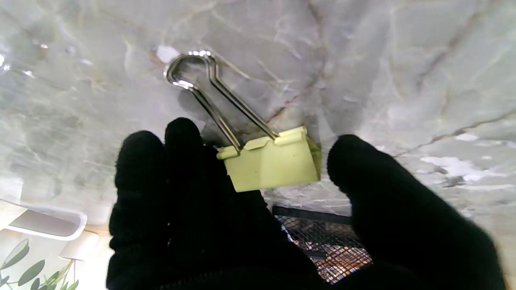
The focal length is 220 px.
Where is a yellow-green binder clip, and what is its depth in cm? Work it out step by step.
Pixel: (276, 161)
Endpoints: (203, 50), (287, 185)
Size in the image = √((287 - 203)² + (185 - 50)²) = 159 px
Physical size ≈ 6.8 cm
Depth = focal length · physical size / size in the image = 220 · 6.8 / 159 = 9.4 cm
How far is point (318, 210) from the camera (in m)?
0.20
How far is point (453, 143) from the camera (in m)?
0.10
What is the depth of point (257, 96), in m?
0.09
